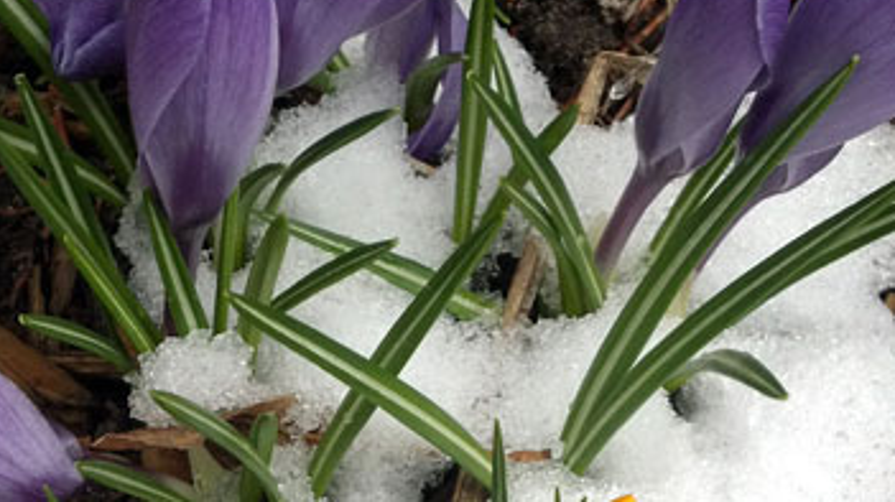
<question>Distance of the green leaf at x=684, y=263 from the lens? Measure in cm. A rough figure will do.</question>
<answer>Roughly 28 cm</answer>
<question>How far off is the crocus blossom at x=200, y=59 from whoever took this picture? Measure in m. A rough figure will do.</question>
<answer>Roughly 0.26 m</answer>
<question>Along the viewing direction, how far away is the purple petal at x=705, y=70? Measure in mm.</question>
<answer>Roughly 274 mm</answer>
